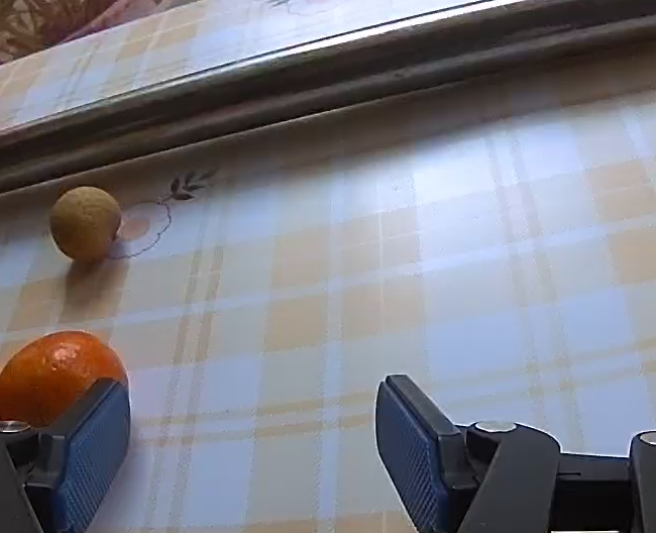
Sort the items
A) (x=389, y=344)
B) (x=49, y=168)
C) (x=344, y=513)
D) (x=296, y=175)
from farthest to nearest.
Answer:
1. (x=49, y=168)
2. (x=296, y=175)
3. (x=389, y=344)
4. (x=344, y=513)

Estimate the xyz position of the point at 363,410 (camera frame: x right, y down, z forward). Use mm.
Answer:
(10, 39, 201)

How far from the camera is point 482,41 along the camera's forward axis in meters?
0.261

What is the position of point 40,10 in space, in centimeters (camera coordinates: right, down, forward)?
(-40.9, -36.7, 98.8)

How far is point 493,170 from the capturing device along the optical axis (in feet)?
0.802

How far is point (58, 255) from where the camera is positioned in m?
0.286

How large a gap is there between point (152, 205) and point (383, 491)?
0.156 meters

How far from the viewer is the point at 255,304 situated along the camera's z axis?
23.8cm

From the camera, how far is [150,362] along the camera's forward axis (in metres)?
0.235

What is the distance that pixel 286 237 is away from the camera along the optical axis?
254mm

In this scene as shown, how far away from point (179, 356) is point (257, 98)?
107 mm

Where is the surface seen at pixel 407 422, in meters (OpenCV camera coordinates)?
(0.013, 0.025, 0.118)

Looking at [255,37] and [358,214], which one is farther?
[255,37]

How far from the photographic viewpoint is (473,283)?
0.218m

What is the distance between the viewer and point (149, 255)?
0.269 meters

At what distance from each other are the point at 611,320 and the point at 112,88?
27.4 cm

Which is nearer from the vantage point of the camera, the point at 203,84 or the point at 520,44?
the point at 520,44

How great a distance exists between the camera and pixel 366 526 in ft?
0.585

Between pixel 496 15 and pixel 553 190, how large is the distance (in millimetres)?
72

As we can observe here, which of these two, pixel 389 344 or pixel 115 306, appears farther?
pixel 115 306

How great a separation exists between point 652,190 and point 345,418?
0.116 m

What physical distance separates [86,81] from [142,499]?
0.259 metres

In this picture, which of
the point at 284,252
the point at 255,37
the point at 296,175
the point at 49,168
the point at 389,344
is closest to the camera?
the point at 389,344
